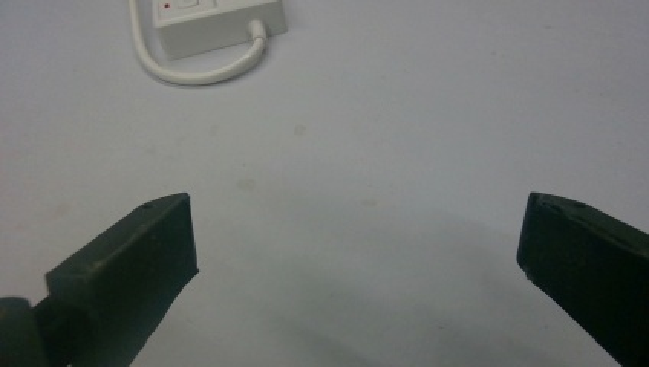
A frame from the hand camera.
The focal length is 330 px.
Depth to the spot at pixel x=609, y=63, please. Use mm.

198mm.

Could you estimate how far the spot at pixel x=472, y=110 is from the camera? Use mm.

180mm.

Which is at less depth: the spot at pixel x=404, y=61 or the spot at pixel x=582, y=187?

The spot at pixel x=582, y=187.

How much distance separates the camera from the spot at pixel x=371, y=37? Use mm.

232mm.

